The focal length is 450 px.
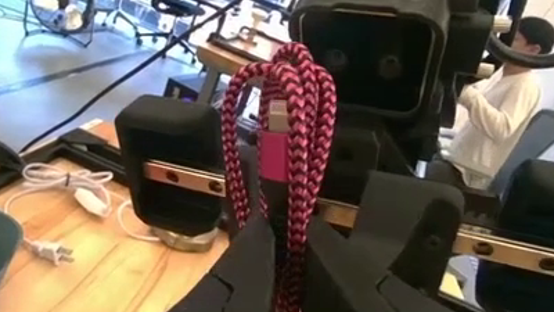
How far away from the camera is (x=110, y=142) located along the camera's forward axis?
2.589 feet

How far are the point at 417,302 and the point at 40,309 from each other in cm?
47.8

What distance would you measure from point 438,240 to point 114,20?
4.983 meters

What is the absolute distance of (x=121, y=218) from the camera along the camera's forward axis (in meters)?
0.626

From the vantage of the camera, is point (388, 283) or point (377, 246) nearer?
point (388, 283)

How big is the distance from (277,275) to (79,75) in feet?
12.629

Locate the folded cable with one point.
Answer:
(299,200)

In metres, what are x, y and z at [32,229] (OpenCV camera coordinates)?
(-0.306, 0.092, 0.536)

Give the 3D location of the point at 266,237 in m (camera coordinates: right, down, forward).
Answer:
(-0.002, 0.017, 0.092)

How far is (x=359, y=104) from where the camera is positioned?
17.1 centimetres

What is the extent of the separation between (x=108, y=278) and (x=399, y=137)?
445mm

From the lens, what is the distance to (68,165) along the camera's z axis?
690 millimetres

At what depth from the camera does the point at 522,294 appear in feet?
0.523

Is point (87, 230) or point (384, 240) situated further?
point (87, 230)

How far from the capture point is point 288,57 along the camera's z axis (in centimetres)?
10.2

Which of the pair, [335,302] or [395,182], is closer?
[335,302]

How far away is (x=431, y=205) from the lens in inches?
5.89

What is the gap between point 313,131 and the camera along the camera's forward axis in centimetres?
10.0
